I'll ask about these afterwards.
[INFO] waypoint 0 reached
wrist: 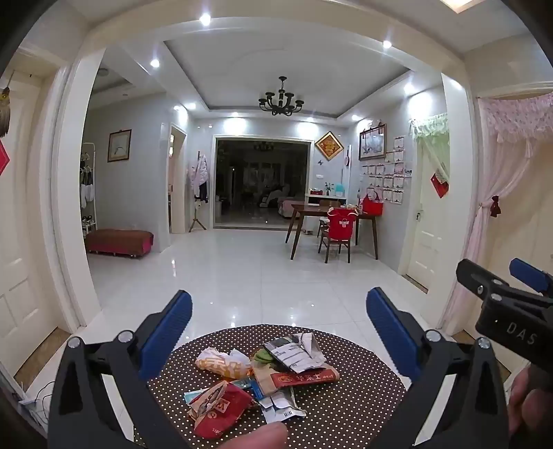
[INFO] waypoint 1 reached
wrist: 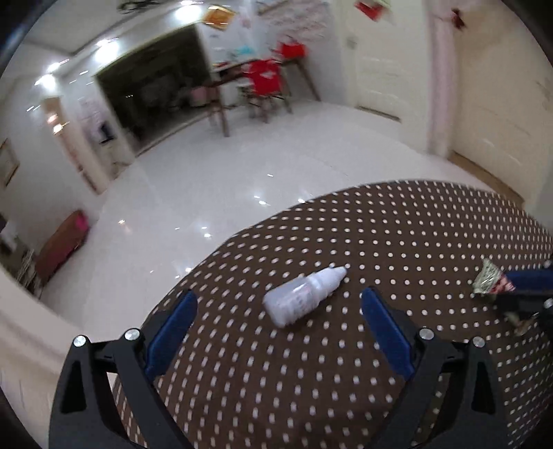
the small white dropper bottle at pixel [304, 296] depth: 0.14 metres
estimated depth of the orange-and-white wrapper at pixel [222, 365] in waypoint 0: 0.35 metres
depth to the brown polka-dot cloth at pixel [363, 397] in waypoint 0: 0.31 metres
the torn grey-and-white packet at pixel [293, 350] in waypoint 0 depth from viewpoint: 0.39 metres
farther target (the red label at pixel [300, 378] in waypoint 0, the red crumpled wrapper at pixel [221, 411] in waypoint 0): The red label
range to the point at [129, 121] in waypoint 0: 2.46 metres
